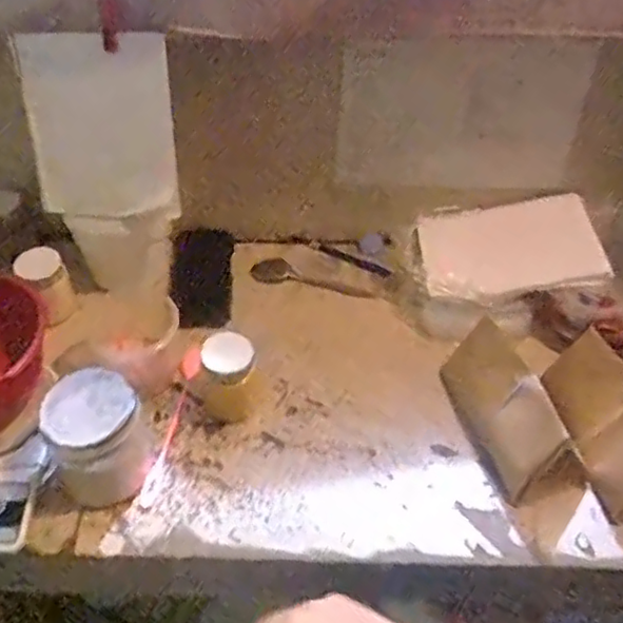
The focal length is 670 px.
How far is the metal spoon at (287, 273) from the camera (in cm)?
87.2
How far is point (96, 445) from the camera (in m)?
0.61
